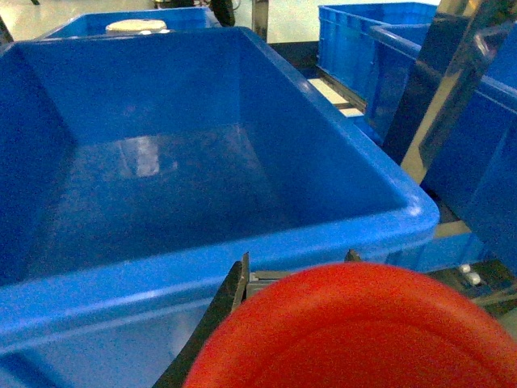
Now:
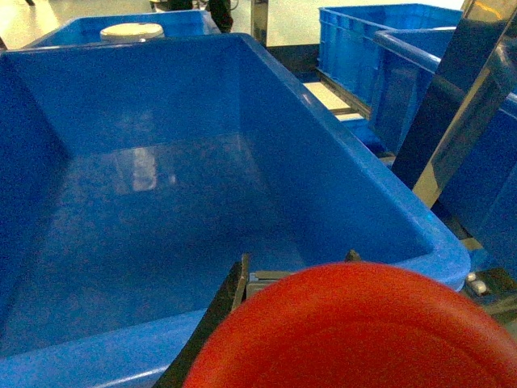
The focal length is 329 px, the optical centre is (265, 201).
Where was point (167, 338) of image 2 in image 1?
[171, 266]
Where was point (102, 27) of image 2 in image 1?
[108, 23]
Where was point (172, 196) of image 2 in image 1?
[174, 181]
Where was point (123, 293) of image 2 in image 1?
hidden
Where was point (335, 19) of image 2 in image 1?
[334, 17]
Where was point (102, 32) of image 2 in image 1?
[108, 28]
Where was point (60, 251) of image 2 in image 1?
[68, 229]
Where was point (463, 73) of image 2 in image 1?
[441, 55]
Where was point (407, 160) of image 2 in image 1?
[394, 141]
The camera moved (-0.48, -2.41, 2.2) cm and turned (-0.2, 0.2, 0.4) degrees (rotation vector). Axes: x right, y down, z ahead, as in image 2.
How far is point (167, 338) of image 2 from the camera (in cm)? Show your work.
In image 1: (171, 266)
Lens distortion: small
Without the rotation = (171, 266) rotated by (0.2, -0.2, -0.4) degrees = (170, 266)
Shift in y = 266 - 338 = -72 px
Pixels from centre = 266 - 201 = 65 px
Depth = (focal length * move down - pixels from centre * move ahead) / shift = (329 * (-2.41) - 65 * 2.2) / (-72) = (-792.89 - 143) / (-72) = -935.89 / (-72) = 13.0 cm
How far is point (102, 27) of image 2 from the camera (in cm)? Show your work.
In image 1: (108, 23)
Lens distortion: small
Without the rotation = (108, 23) rotated by (0.2, -0.2, -0.4) degrees = (105, 22)
Shift in y = 22 - 27 = -5 px, too small to triangulate
Depth by eye ~ 81.2 cm
